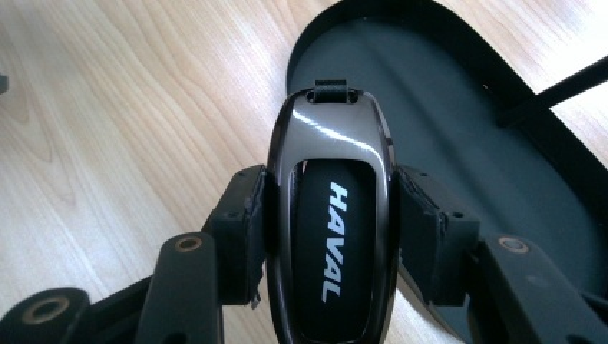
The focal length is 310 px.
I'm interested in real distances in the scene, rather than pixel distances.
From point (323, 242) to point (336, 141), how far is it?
3.0 cm

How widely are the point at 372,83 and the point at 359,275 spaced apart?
19.8 centimetres

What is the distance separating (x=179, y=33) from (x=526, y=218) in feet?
1.03

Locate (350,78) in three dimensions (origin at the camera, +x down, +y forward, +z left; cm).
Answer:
(-7.6, 25.5, -3.9)

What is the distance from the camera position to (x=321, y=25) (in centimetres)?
25.5

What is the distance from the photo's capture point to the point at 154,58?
10.06 inches

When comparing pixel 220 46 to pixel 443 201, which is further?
pixel 220 46

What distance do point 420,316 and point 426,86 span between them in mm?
177

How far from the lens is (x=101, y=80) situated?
0.25 metres

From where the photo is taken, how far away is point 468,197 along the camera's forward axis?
237 mm

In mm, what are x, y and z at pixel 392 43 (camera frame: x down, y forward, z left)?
(-107, 261, -74)

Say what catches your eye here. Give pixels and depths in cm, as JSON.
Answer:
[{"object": "glossy dark car key fob", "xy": [330, 215], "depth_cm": 8.9}, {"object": "black oval tray", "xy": [459, 122], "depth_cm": 24.9}]

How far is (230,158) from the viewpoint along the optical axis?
241mm

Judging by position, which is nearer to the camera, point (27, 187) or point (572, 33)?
point (27, 187)

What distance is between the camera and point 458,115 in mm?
250

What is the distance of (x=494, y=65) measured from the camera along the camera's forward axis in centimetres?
24.0

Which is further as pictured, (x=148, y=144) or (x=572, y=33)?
(x=572, y=33)

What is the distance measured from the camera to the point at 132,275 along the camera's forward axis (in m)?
0.22
